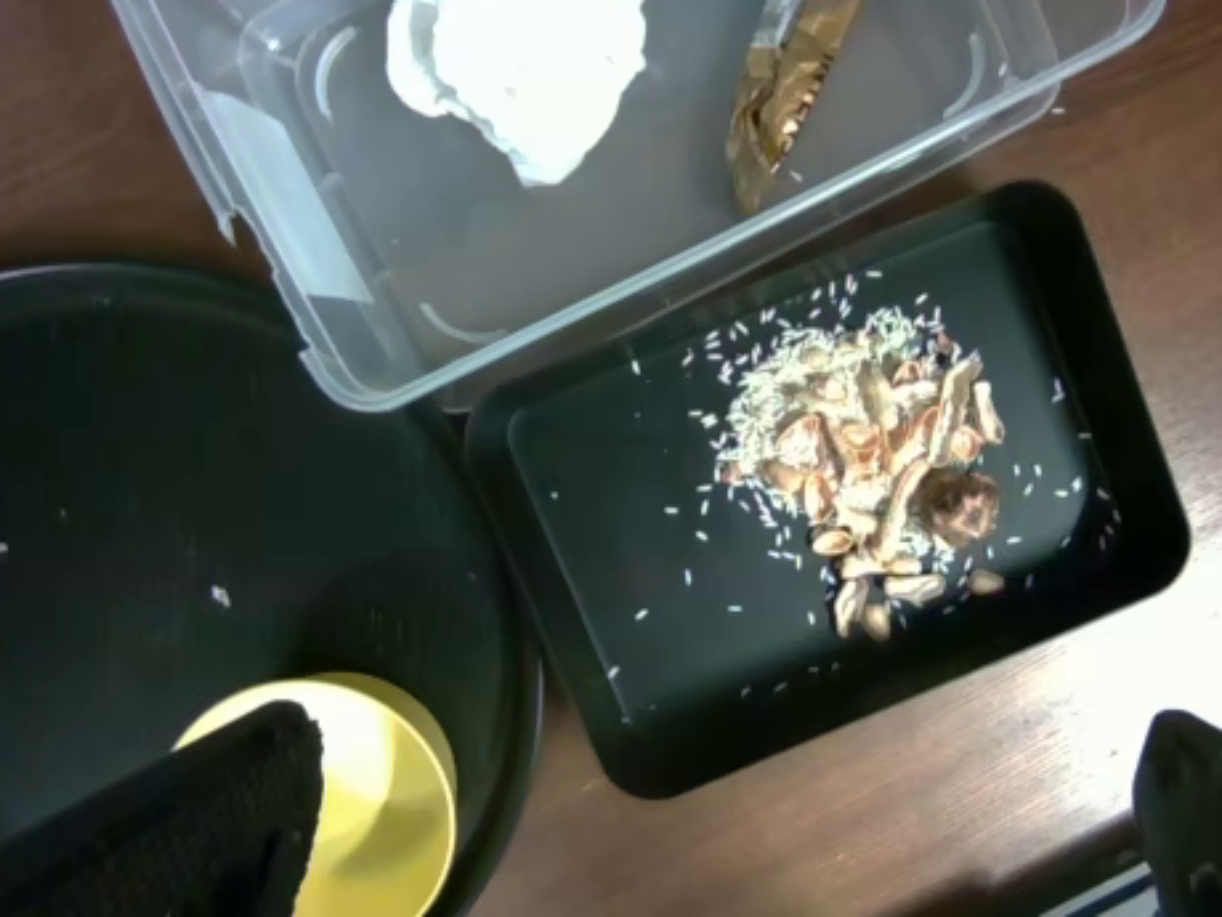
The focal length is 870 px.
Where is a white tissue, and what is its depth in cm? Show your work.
Position in the image: (514, 38)
Edge pixels: (389, 73), (638, 73)
Size in the image = 638 - 389 = 249 px
Real size ≈ 9.7 cm
Distance = focal length * real size / size in the image = 870 * 9.7 / 249 = 33.9 cm
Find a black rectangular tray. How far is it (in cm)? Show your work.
Position in the image: (710, 668)
Edge pixels: (534, 612), (1130, 364)
Size in the image = sqrt((1130 - 534)^2 + (612 - 364)^2) = 646 px
Real size ≈ 27.7 cm
Distance = focal length * real size / size in the image = 870 * 27.7 / 646 = 37.3 cm
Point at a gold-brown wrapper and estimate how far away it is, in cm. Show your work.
Position in the image: (787, 57)
Edge pixels: (747, 56), (819, 90)
Size in the image = sqrt((819 - 747)^2 + (90 - 56)^2) = 80 px
Real size ≈ 3.4 cm
Distance = focal length * real size / size in the image = 870 * 3.4 / 80 = 37.0 cm
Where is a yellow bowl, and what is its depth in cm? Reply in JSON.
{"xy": [391, 780], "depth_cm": 38.9}
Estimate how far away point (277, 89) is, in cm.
36.4
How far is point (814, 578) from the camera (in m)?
0.40
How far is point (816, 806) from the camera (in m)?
0.41
